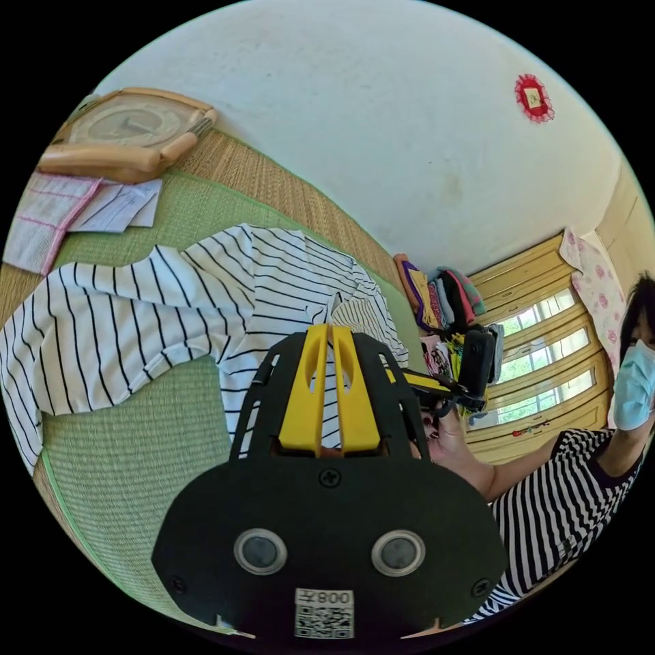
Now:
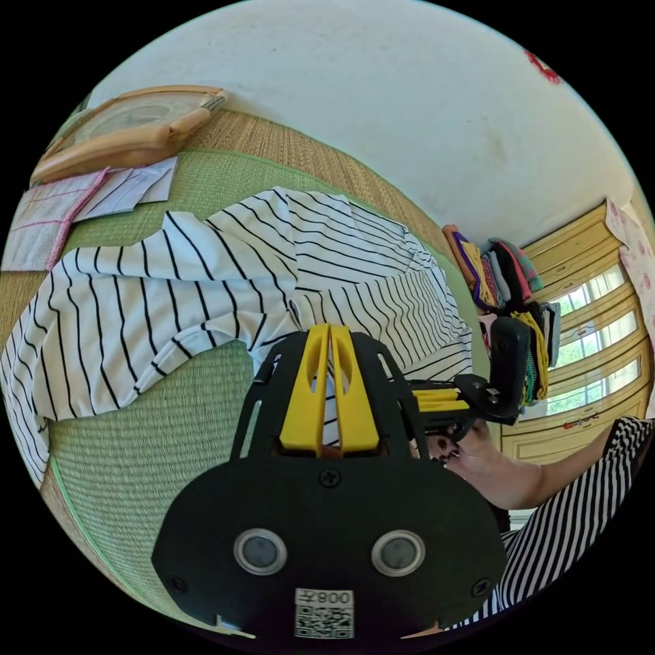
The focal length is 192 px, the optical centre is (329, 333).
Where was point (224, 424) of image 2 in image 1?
[196, 419]
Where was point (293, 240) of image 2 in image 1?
[253, 273]
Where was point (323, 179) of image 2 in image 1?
[285, 213]
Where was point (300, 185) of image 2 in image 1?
[264, 220]
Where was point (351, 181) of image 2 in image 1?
[311, 215]
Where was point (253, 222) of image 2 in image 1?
[222, 256]
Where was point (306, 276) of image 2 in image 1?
[262, 305]
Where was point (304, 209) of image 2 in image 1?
[265, 244]
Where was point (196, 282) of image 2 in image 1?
[176, 307]
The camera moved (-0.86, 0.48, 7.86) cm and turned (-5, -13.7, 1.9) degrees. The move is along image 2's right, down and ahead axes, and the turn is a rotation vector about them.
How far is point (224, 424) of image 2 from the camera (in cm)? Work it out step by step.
Same point in image 1: (196, 419)
Lens distortion: too large to triangulate
Estimated depth ~ 17.5 cm
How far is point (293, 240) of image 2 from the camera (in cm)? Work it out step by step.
Same point in image 1: (253, 273)
Lens distortion: too large to triangulate
Estimated depth ~ 28.5 cm
